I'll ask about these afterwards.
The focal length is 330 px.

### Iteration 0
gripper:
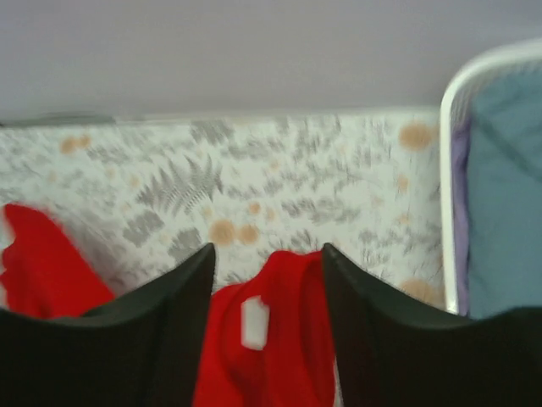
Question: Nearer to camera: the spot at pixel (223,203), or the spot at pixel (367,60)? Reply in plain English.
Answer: Between the spot at pixel (223,203) and the spot at pixel (367,60), the one closer to the camera is the spot at pixel (367,60).

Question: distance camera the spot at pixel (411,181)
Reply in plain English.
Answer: Looking through the camera, the spot at pixel (411,181) is about 414 millimeters away.

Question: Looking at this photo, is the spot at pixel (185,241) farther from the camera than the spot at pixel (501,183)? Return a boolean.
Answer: True


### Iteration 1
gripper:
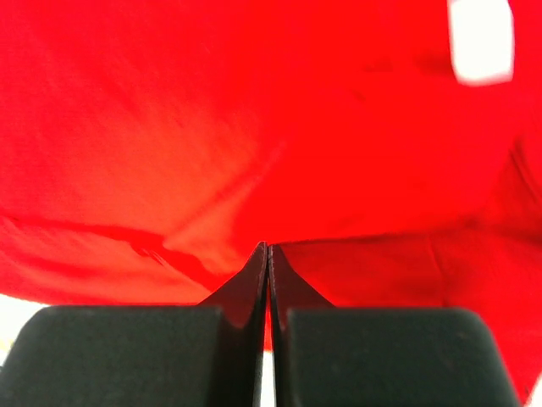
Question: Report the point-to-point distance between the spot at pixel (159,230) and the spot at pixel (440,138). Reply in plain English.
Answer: The Euclidean distance from the spot at pixel (159,230) to the spot at pixel (440,138) measures 182 millimeters.

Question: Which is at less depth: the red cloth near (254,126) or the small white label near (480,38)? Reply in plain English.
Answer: The nearer to the camera, of the red cloth near (254,126) and the small white label near (480,38), is the small white label.


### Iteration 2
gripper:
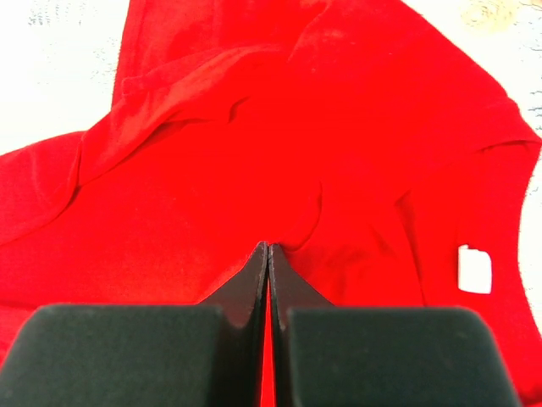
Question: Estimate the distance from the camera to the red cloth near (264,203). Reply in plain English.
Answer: The depth of the red cloth near (264,203) is 258 millimeters.

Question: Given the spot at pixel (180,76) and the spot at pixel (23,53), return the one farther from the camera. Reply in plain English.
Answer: Looking at the spot at pixel (180,76) and the spot at pixel (23,53), the one further back is the spot at pixel (23,53).


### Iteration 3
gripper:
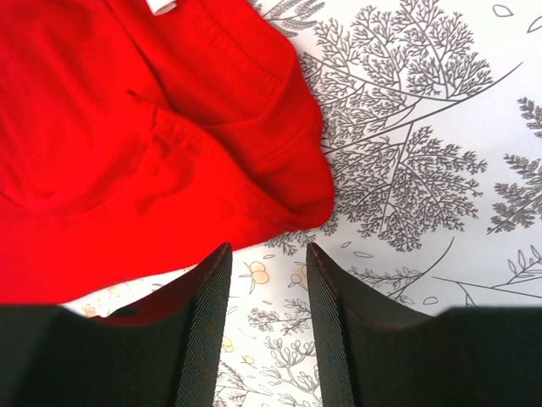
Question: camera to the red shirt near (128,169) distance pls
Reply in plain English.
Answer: Along the camera's viewing axis, the red shirt near (128,169) is 185 millimeters out.


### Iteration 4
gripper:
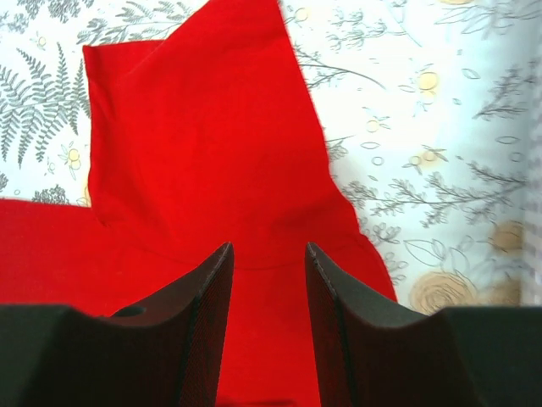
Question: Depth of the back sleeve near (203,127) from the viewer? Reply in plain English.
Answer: Looking through the camera, the back sleeve near (203,127) is about 240 millimeters away.

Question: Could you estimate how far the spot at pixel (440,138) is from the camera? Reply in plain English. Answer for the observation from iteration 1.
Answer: Seen from the camera, the spot at pixel (440,138) lies at a depth of 130 millimeters.

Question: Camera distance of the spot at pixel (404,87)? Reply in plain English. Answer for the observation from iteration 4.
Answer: The estimated depth of the spot at pixel (404,87) from the camera is 209 millimeters.

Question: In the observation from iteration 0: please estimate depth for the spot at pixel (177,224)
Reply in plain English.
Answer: Seen from the camera, the spot at pixel (177,224) lies at a depth of 498 millimeters.

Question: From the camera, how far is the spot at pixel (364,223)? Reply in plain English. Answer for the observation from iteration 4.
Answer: In camera coordinates, the spot at pixel (364,223) has a depth of 220 millimeters.

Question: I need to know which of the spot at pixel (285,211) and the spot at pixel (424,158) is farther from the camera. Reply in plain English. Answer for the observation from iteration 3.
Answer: Out of the spot at pixel (285,211) and the spot at pixel (424,158), the one further from the camera is the spot at pixel (285,211).

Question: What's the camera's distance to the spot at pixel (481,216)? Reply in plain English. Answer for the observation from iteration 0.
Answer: From the lens, the spot at pixel (481,216) is about 337 millimeters away.

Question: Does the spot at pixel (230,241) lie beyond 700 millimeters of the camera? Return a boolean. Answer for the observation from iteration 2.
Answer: False

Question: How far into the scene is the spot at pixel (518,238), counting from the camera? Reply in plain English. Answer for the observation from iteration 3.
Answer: The range from the camera to the spot at pixel (518,238) is 137 millimeters.

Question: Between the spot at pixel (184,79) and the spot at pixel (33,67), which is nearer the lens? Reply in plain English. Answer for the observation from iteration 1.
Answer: Weighing the spot at pixel (33,67) against the spot at pixel (184,79) for camera distance, the nearer is the spot at pixel (184,79).

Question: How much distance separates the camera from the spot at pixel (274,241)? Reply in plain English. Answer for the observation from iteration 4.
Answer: The spot at pixel (274,241) lies at roughly 234 millimeters from the camera.

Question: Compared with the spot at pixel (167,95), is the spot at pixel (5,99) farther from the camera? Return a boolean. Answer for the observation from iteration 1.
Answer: True

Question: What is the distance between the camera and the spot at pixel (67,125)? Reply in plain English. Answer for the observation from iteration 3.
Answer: Seen from the camera, the spot at pixel (67,125) lies at a depth of 208 millimeters.

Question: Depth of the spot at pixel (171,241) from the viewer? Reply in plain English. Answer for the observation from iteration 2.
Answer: The spot at pixel (171,241) lies at roughly 294 millimeters from the camera.

